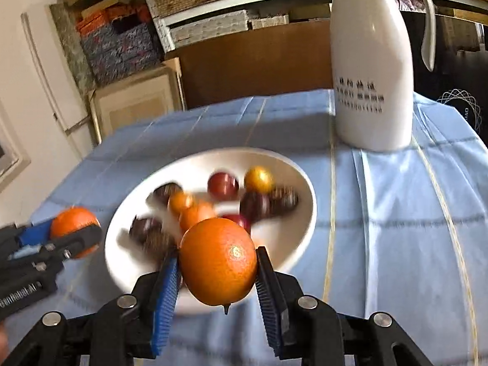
Prompt: What's the depth to the white jug? I need it in m. Reply in plain English.
Response: That's 0.262 meters.

Prompt: Determine the distance from the white jug near (x=370, y=45) to the blue checked cloth near (x=421, y=235). I need it in m. Reply in plain English.
Response: They're about 0.250 meters apart.

Prompt: Which is closest to the camera between the tangerine near (x=217, y=252) and the smaller orange near (x=201, y=210)? Reply in plain English.
Response: Should be the tangerine.

Prompt: Judging by the image, how wide do you think the tangerine near (x=217, y=252) is? I need it in m. Reply in plain English.
Response: About 0.035 meters across.

